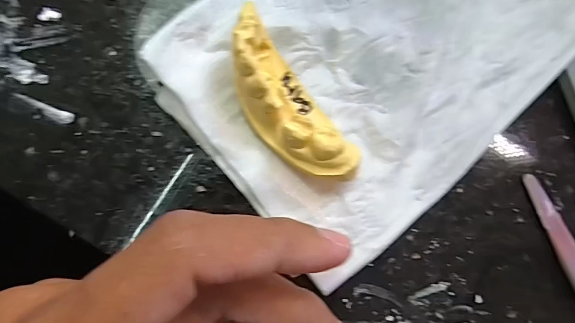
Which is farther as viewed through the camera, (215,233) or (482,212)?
(482,212)

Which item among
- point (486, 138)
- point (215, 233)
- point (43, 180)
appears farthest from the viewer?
point (486, 138)

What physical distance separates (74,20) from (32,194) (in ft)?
0.203

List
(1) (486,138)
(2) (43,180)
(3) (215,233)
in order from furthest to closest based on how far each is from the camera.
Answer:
(1) (486,138)
(2) (43,180)
(3) (215,233)

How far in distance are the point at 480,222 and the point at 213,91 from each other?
112 millimetres

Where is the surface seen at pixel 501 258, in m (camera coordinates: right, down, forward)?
(0.081, 0.037, 0.142)

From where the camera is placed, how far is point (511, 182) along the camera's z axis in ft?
0.477

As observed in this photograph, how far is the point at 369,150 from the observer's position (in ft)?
0.441

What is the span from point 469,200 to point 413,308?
0.152 ft

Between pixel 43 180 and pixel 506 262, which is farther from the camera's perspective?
pixel 506 262

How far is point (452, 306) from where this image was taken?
13.7 centimetres

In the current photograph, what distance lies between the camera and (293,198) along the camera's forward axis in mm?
129

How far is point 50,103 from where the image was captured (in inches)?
4.78

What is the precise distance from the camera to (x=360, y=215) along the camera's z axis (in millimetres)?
129

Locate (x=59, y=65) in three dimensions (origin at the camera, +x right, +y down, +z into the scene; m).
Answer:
(-0.079, -0.033, 0.123)

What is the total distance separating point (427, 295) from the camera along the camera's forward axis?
13.6 centimetres

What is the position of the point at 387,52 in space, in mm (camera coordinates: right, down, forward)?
(37, -41, 137)

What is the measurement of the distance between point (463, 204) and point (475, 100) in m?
0.040

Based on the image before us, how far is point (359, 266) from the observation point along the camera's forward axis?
0.128m

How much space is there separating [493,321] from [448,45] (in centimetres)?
10.7

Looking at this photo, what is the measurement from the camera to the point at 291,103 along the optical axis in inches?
4.96

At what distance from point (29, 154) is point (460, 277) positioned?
0.520 ft

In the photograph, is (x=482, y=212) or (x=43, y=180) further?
(x=482, y=212)
